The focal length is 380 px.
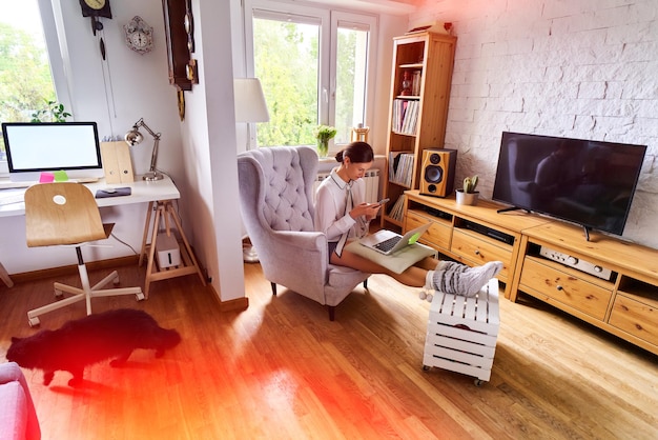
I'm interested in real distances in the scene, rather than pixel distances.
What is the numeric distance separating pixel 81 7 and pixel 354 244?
2221 millimetres

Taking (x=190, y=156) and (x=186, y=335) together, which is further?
(x=190, y=156)

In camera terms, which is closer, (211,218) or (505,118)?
(211,218)

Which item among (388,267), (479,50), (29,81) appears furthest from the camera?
(479,50)

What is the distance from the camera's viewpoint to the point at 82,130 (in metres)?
2.33

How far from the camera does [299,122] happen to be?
3314mm

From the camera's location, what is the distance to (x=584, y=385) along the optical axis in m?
1.73

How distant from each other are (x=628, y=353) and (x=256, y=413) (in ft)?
6.25

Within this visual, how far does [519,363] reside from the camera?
73.4 inches

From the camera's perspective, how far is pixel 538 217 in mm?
2561

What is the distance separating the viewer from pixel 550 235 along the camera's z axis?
7.36 feet

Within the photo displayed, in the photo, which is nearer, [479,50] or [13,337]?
[13,337]

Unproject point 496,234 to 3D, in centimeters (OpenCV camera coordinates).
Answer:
(114, 10, 255)

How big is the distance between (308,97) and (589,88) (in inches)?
80.9

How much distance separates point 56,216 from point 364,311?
1.75 meters

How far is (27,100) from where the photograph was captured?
2418mm

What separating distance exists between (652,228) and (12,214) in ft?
11.2

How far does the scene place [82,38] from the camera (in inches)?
94.0

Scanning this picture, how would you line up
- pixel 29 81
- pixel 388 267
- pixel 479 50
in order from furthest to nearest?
pixel 479 50 → pixel 29 81 → pixel 388 267

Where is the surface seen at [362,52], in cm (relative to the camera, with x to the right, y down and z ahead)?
(31, -157, 351)

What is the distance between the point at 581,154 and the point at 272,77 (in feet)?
7.50

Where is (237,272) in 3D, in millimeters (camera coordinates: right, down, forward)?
(-544, 308, 2221)

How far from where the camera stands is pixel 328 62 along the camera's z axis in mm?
3303
